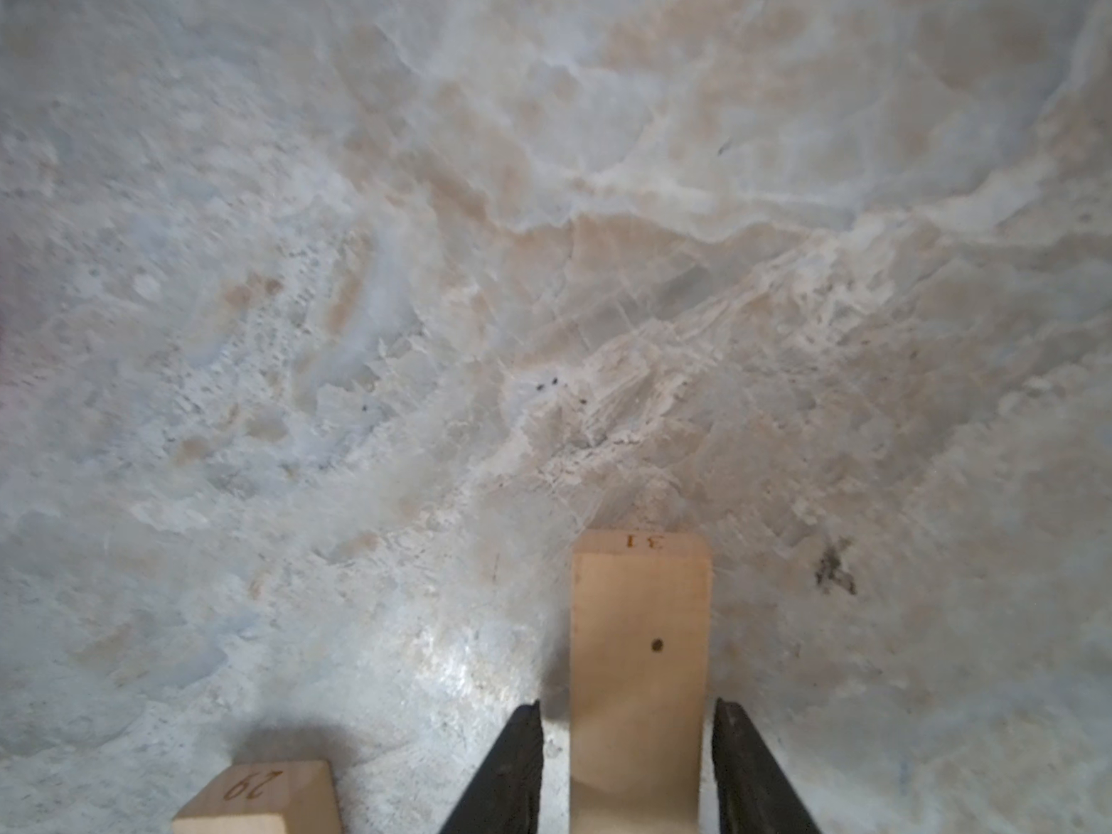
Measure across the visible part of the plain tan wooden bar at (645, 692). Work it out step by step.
Real size ≈ 2.4 cm
Endpoints: (570, 690), (704, 695)
Apparent size = sqrt((704 - 570)^2 + (695 - 690)^2) = 134 px
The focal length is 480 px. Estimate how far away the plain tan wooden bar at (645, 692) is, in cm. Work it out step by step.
Depth = focal length * real size / apparent size = 480 * 2.4 / 134 = 8.6 cm
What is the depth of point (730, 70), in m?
0.085
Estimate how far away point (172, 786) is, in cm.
11.3
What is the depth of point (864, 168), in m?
0.086
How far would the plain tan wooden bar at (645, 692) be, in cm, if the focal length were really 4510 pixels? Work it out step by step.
Depth = focal length * real size / apparent size = 4510 * 2.4 / 134 = 80.8 cm
